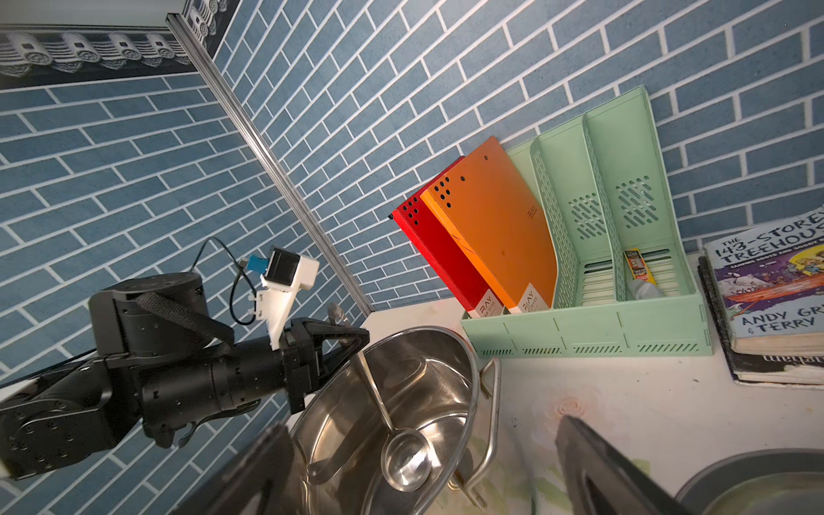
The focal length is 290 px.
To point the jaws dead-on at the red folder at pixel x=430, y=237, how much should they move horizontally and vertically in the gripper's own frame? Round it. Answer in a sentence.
In the gripper frame, pointing the fingers straight at the red folder at pixel x=430, y=237 calls for a shift of 1 inch to the right and 3 inches down.
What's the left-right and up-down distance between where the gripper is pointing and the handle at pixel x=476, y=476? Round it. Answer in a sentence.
The planar move that aligns the end effector with the handle at pixel x=476, y=476 is 2 inches to the right and 6 inches down.
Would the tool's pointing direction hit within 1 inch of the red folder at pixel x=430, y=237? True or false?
false
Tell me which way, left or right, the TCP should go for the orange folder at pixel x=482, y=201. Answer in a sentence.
The lateral correction needed for the orange folder at pixel x=482, y=201 is to the right.
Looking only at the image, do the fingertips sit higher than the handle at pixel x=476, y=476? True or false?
True.
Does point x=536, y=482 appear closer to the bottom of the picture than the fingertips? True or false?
True.
